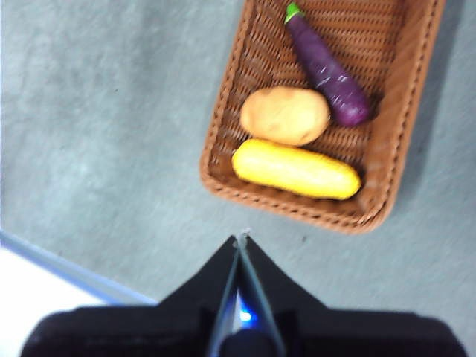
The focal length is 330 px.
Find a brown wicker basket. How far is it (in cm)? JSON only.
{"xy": [382, 39], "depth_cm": 36.7}
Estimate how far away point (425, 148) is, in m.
0.34
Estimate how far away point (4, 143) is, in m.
0.56
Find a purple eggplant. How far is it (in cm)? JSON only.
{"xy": [328, 77], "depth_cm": 33.3}
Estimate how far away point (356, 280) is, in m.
0.35
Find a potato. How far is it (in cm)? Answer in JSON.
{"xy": [286, 115], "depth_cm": 32.5}
